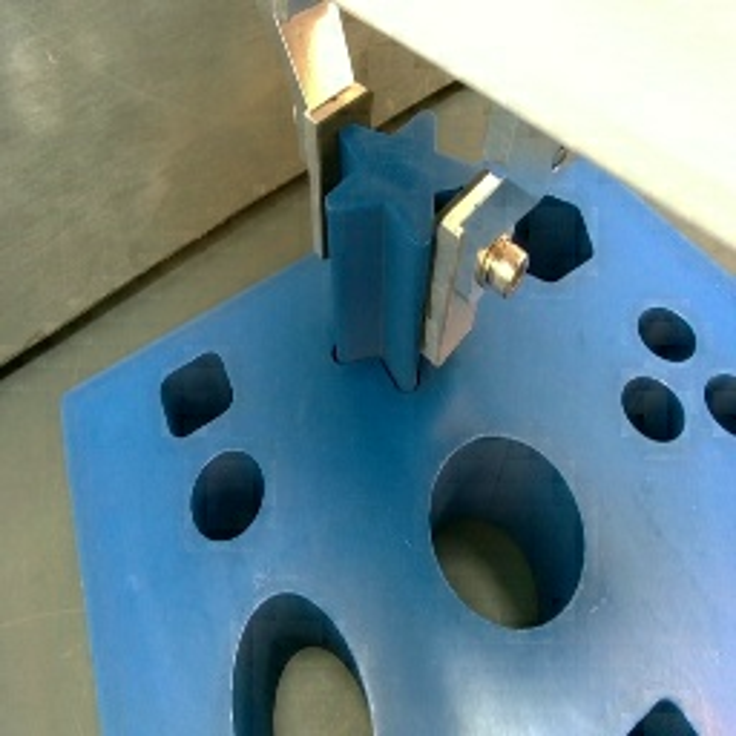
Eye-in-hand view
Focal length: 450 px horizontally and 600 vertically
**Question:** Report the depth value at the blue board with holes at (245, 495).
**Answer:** Approximately 15.9 cm

